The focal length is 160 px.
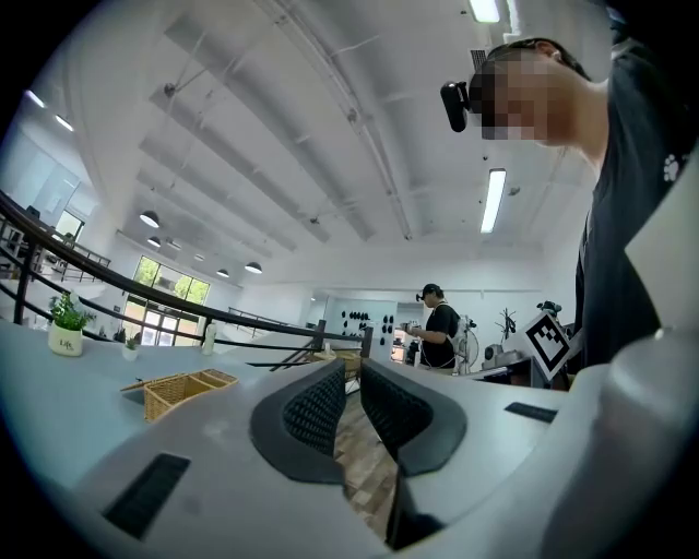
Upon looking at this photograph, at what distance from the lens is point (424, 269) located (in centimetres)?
342.9

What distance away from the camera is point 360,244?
4.512 meters

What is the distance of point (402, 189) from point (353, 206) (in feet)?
4.068

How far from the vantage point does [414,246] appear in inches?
146.81

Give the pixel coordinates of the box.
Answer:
(180, 391)

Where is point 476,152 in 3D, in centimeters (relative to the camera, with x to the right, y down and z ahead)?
(167.5, -171.2, 160.1)

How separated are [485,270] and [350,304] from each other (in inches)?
174.09

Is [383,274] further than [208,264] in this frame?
No

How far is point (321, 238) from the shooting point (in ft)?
15.688

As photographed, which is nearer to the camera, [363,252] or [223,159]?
[223,159]

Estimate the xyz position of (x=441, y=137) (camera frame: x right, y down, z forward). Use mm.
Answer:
(1158, -1853, 1617)

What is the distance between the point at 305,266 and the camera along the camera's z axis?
16.964ft

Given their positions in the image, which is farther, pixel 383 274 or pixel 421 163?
pixel 383 274

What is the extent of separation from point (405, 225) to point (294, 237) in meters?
3.465

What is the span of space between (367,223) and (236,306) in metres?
6.428

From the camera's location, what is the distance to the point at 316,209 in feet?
12.529

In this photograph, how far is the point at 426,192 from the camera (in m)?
2.573

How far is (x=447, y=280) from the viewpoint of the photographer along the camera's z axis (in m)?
3.099
